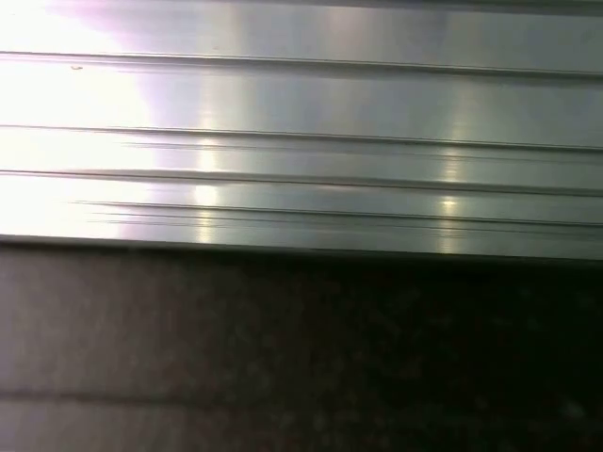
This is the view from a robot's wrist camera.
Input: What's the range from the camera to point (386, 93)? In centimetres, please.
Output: 20.1 cm
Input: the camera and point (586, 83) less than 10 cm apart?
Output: nope
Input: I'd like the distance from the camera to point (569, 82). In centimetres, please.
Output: 19.9 cm
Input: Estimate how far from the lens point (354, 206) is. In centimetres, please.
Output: 21.2 cm
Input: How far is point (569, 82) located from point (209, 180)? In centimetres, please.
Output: 20.3 cm
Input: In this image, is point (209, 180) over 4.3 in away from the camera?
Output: yep
